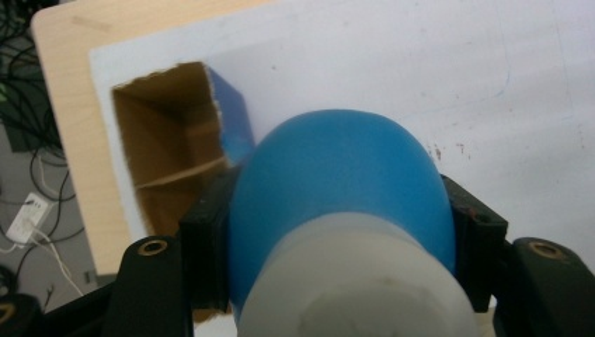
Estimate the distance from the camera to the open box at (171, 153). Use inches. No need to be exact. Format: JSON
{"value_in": 15}
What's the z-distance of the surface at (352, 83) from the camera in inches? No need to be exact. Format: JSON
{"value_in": 17}
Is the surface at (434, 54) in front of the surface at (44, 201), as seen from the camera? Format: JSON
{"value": true}
